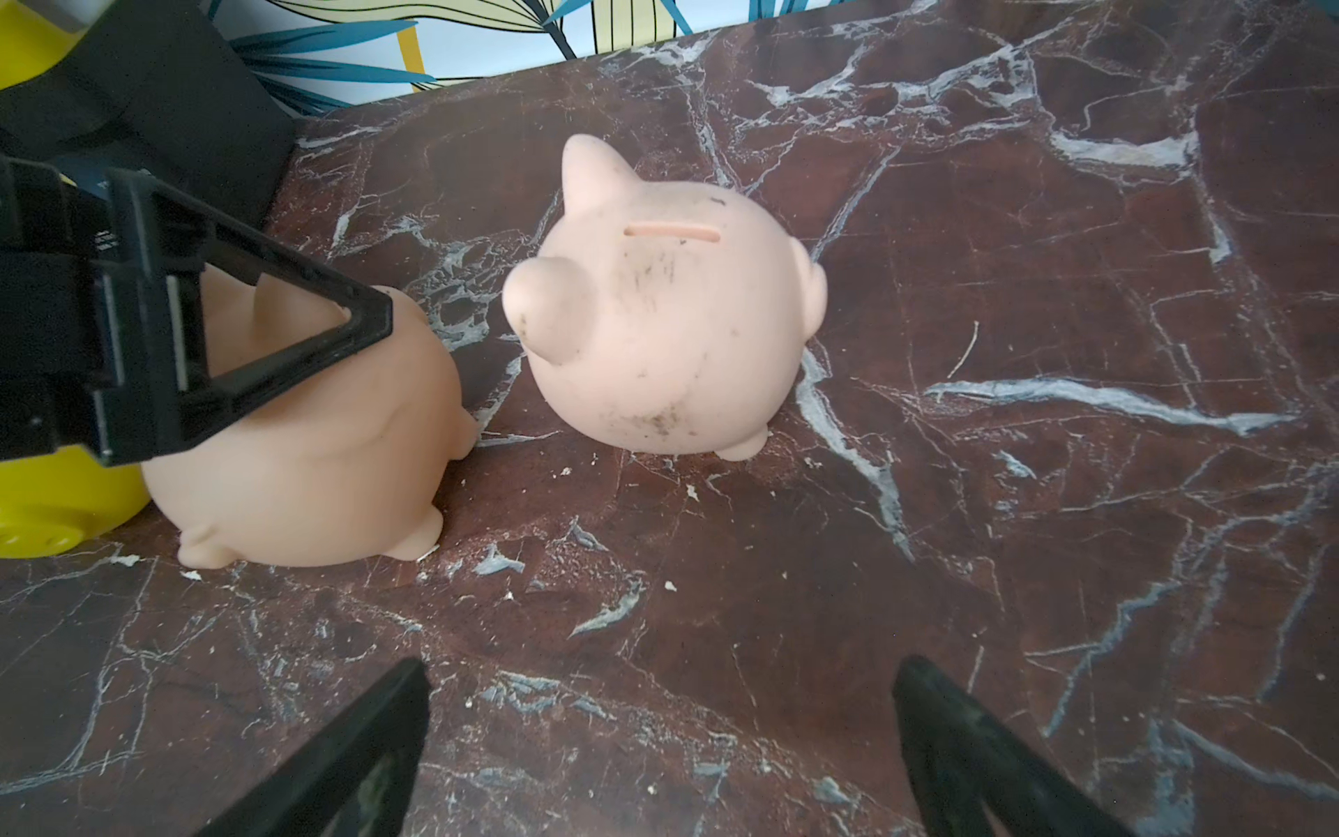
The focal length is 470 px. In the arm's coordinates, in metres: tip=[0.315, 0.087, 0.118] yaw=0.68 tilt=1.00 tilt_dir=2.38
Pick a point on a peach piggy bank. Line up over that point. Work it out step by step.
Peach piggy bank: at (667, 300)
Spot straight below the gripper: (710, 694)
Error right in the image ~ 0.000 m
Error up in the image ~ 0.100 m
Image right, in the arm's axes = (cos(yaw), sin(yaw)) = (cos(0.68), sin(0.68)) = (0.778, 0.629)
Image up, in the arm's axes = (-sin(yaw), cos(yaw)) = (-0.629, 0.778)
Move = error right * image right + error up * image up = 0.000 * (0.778, 0.629) + 0.100 * (-0.629, 0.778) = (-0.063, 0.078) m
Target = tip + move = (0.315, 0.087) + (-0.063, 0.078) = (0.252, 0.165) m
Length of the move = sqrt((-0.063)**2 + 0.078**2) = 0.100 m
Lined up to begin with (within 0.02 m)? 0.100 >= 0.02, so no
